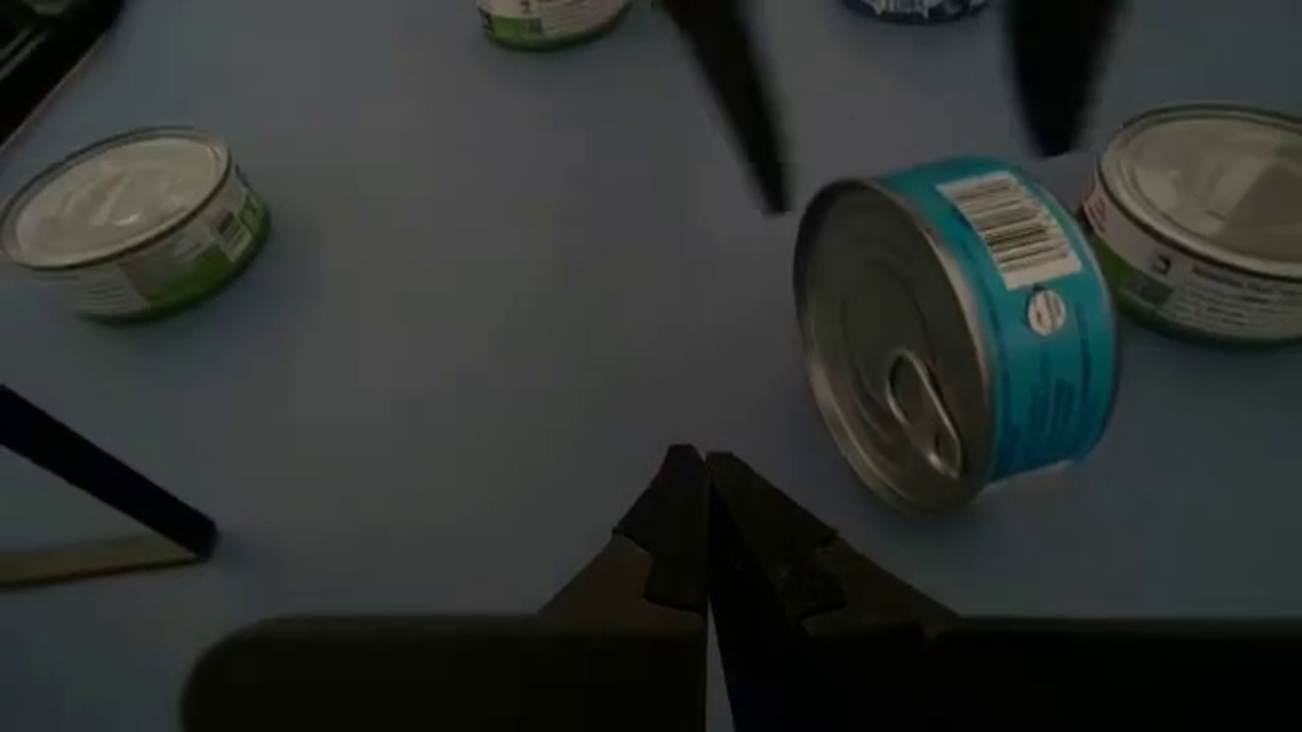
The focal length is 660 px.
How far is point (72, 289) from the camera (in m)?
0.237
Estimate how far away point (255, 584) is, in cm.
18.7
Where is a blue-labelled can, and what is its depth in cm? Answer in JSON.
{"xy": [957, 306], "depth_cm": 12.9}
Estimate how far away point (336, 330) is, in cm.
24.4
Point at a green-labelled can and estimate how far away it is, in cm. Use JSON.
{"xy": [133, 226], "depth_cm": 24.0}
